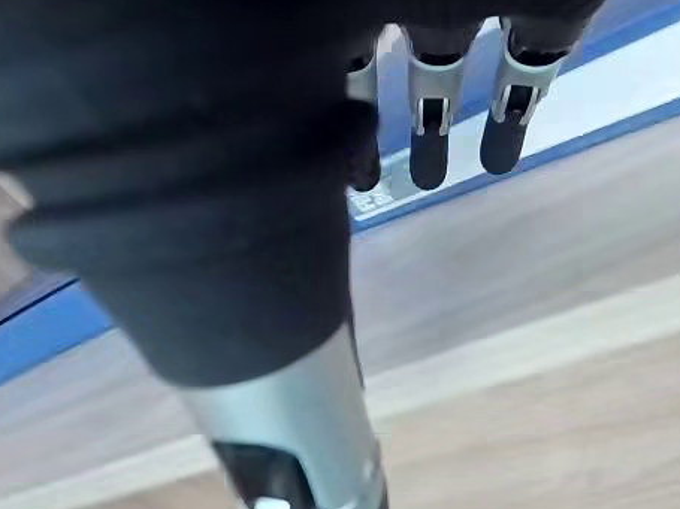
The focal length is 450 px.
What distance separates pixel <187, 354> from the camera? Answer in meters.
0.066 meters, roughly.
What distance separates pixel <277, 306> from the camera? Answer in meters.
0.064 meters, roughly.
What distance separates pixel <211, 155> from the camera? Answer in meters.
0.053 meters, roughly.
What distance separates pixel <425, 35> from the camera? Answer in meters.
0.121 meters, roughly.
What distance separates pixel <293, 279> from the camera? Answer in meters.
0.064 meters, roughly.
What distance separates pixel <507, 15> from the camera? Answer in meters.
0.074 meters, roughly.
